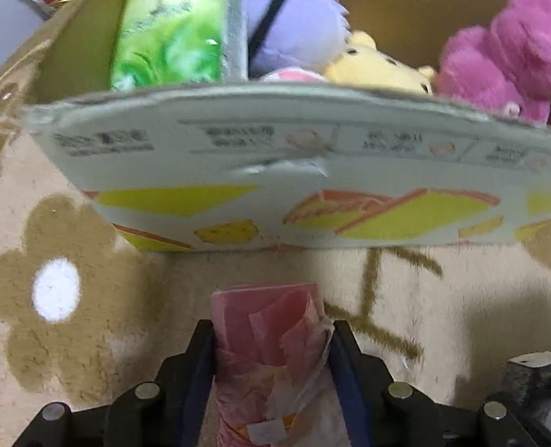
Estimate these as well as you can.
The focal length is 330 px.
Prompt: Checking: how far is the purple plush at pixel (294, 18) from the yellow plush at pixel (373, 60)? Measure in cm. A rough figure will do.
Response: I'd say 6 cm.

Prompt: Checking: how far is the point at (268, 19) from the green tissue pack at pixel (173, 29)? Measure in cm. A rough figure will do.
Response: I'd say 5 cm.

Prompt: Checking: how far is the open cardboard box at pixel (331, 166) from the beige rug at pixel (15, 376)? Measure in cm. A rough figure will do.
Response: I'd say 19 cm.

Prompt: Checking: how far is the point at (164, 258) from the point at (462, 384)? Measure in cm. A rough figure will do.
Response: I'd say 18 cm.

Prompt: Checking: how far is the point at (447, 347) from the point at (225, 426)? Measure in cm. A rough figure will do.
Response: I'd say 12 cm.

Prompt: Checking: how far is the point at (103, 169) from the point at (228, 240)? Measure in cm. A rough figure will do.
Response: I'd say 7 cm.

